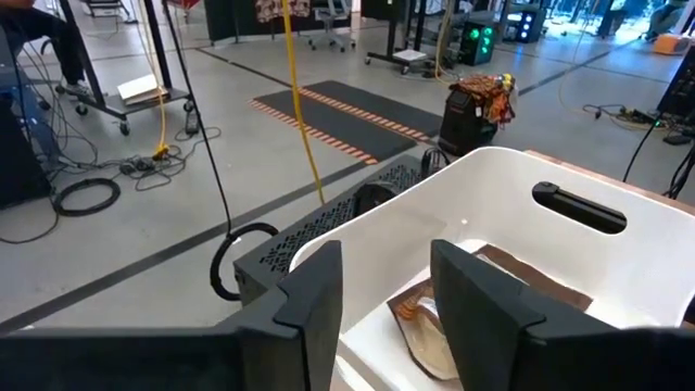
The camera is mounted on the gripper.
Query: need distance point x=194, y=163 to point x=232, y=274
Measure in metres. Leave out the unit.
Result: 1.04
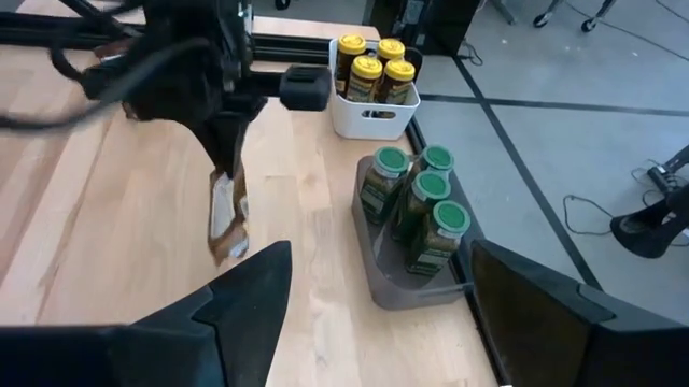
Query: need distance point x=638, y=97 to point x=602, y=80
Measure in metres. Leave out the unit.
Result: 0.30
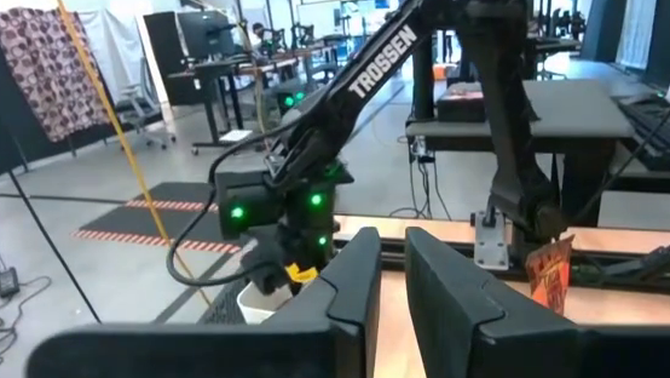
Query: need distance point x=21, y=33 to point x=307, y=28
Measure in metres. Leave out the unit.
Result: 3.30
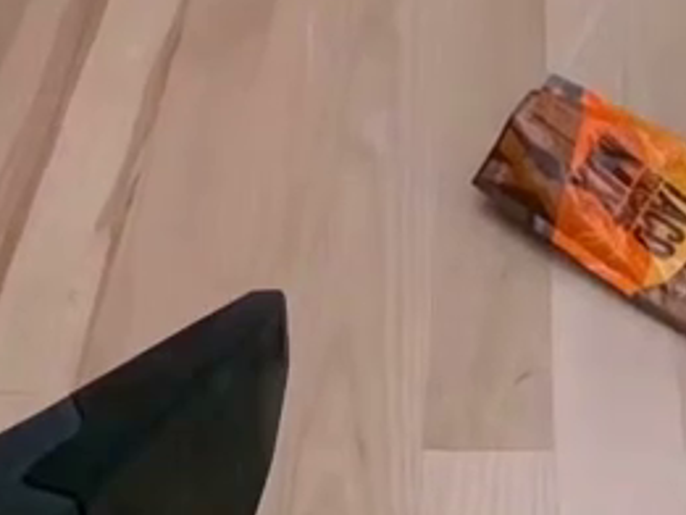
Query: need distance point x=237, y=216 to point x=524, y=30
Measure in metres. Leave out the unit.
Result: 0.16
